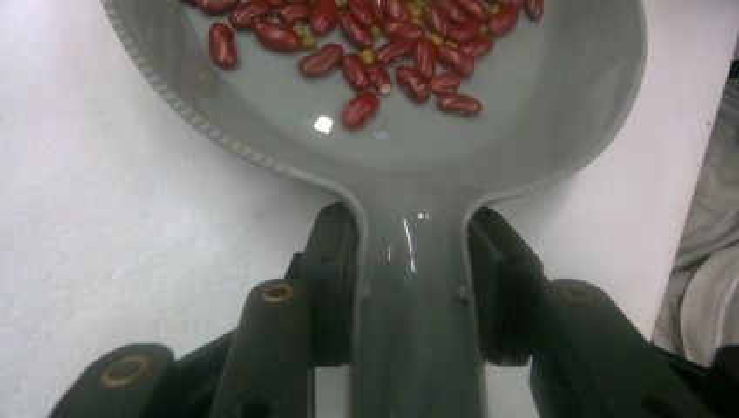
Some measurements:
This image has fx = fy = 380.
Depth to the pan located at [532, 112], please. Reply in plain English. Answer: Its depth is about 136 mm.
If you measured straight from the pan located at [532, 112] to the spot at pixel [305, 281] with a ruler, what would you get? Reply in plain English. Answer: About 106 mm.
So how far away from us is the spot at pixel [124, 244] in this picture? Reply in plain English. Answer: Maybe 108 mm.
In this picture, how far from the camera is the spot at pixel [305, 281]? Reply in plain English. Answer: Close to 75 mm.
In this picture, how far from the camera is the spot at pixel [412, 324]? Reply in plain English. Answer: Somewhere near 83 mm.
How far back from the lens is the spot at pixel [40, 377]? Reply in plain English. Answer: It's 96 mm away.
